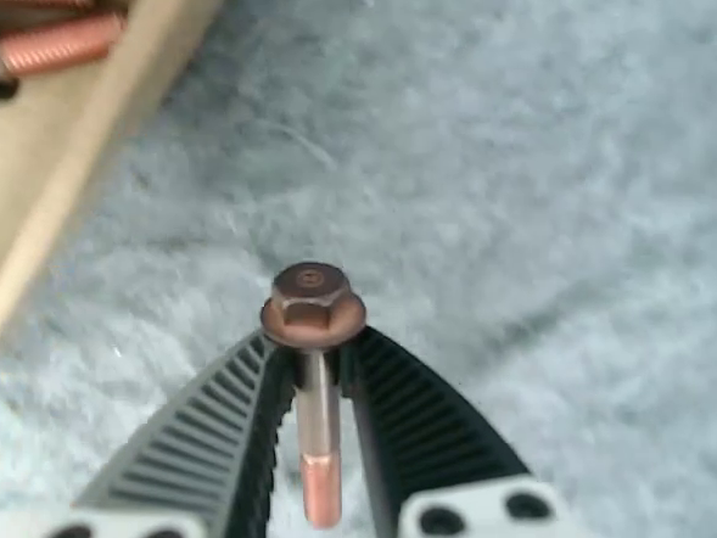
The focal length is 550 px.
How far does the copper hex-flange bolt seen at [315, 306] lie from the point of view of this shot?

approx. 0.107 m

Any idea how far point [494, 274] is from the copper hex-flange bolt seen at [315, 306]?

approx. 0.071 m

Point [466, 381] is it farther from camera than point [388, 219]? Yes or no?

yes

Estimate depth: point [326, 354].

approx. 0.111 m

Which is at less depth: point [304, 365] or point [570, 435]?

point [304, 365]

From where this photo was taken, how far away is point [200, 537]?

approx. 0.071 m

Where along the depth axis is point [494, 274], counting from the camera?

approx. 0.159 m

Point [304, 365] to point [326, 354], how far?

approx. 0.005 m

